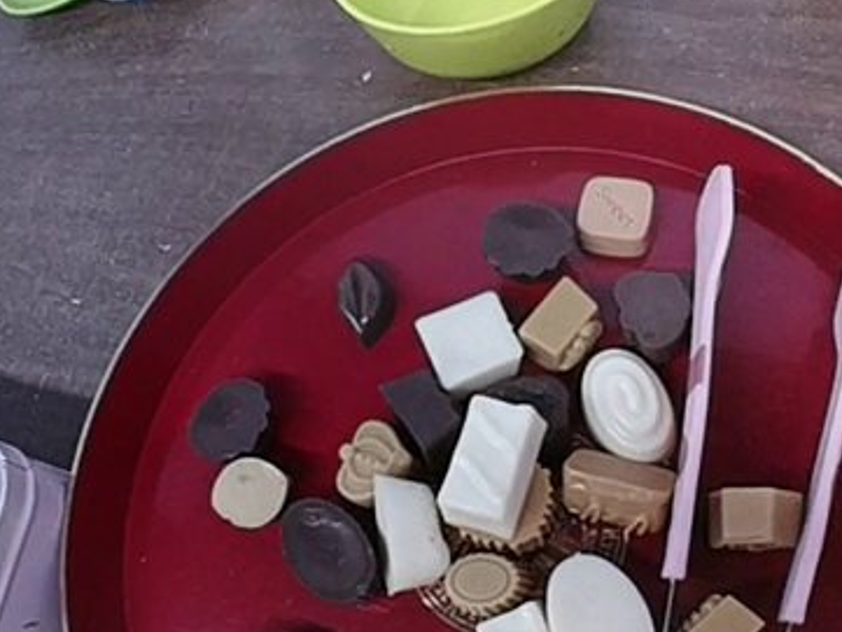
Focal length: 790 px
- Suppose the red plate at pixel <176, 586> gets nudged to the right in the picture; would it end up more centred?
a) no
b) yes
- b)
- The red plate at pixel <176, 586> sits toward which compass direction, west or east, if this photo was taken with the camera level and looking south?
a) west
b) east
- b)
